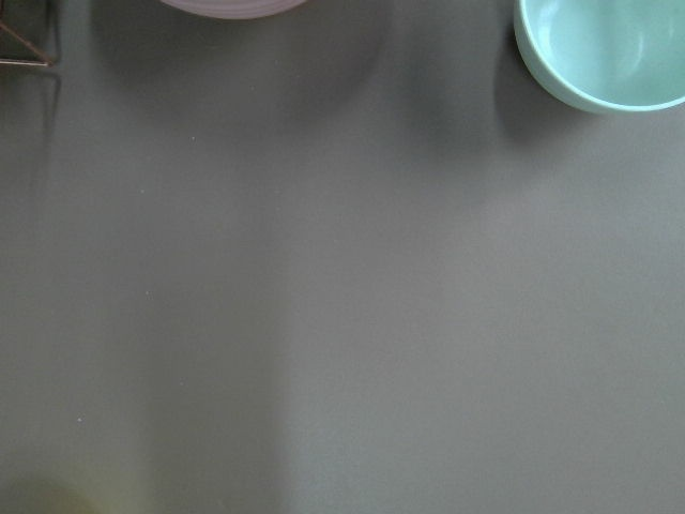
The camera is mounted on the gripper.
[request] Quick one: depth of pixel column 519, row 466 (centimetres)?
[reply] approximately 33.6 centimetres
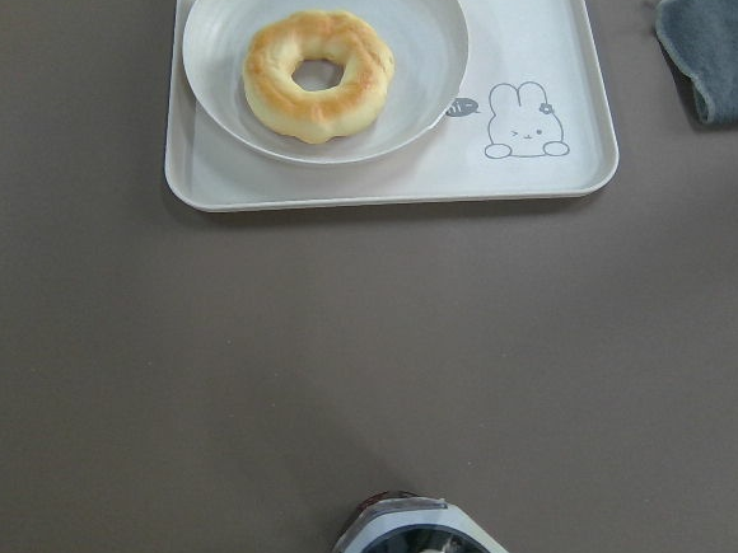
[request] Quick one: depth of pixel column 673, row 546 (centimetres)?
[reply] approximately 33.0 centimetres
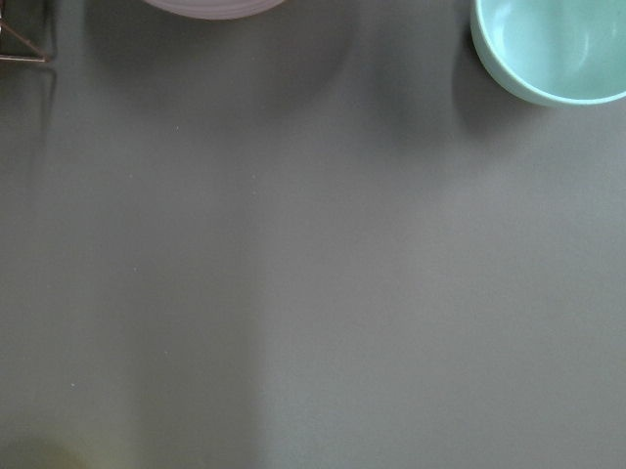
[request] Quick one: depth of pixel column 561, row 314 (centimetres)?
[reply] approximately 33.8 centimetres
